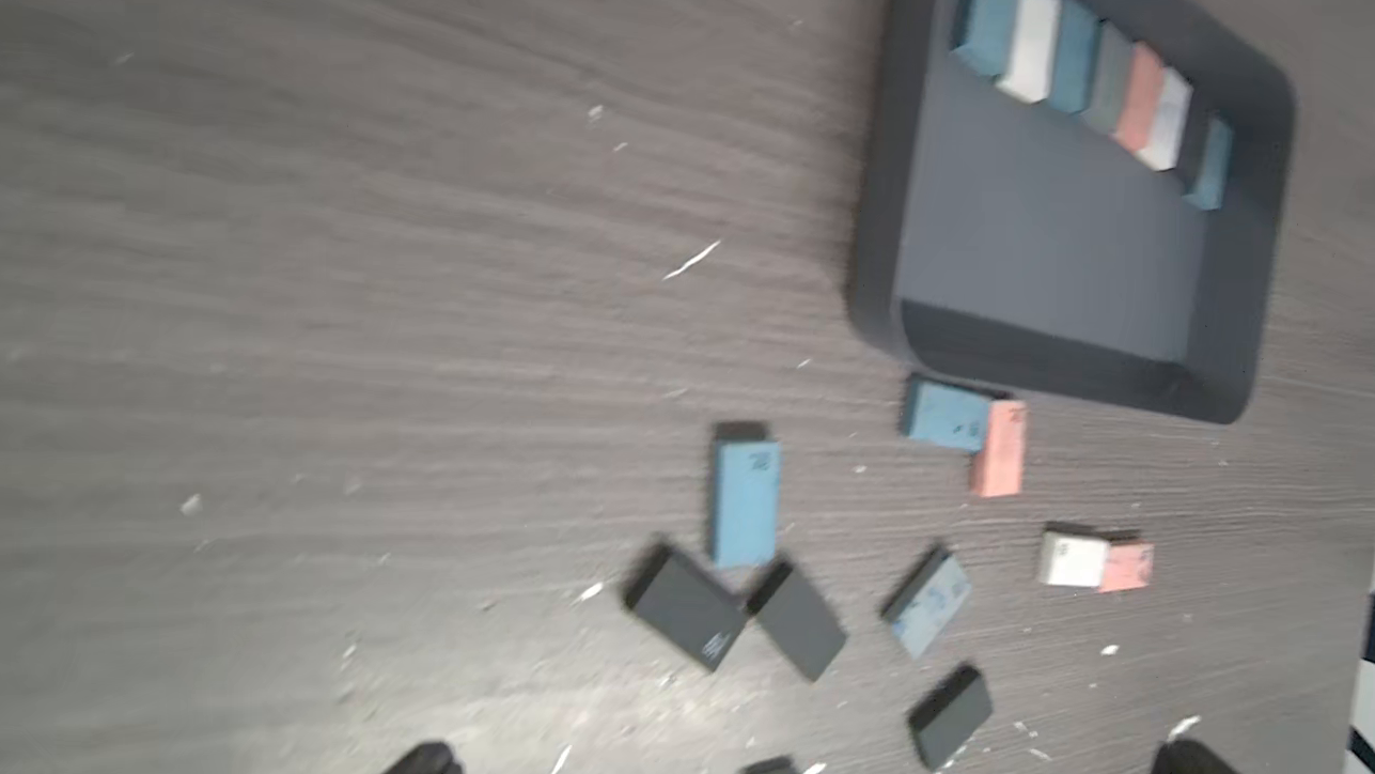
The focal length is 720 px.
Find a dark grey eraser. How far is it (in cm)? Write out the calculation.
Position in the image: (956, 708)
Edge pixels: (917, 750), (984, 682)
Size in the image = √((984 - 917)² + (750 - 682)²) = 95 px
True size ≈ 4.6 cm
Distance = focal length × true size / size in the image = 720 × 4.6 / 95 = 34.9 cm
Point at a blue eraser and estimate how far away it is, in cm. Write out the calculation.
Position in the image: (749, 463)
Edge pixels: (742, 566), (748, 442)
Size in the image = √((748 - 742)² + (566 - 442)²) = 124 px
True size ≈ 4.5 cm
Distance = focal length × true size / size in the image = 720 × 4.5 / 124 = 26.1 cm
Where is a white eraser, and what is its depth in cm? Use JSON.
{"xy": [1027, 79], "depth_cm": 33.1}
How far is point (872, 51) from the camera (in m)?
0.299
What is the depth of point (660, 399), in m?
0.262
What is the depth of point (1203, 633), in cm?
48.6
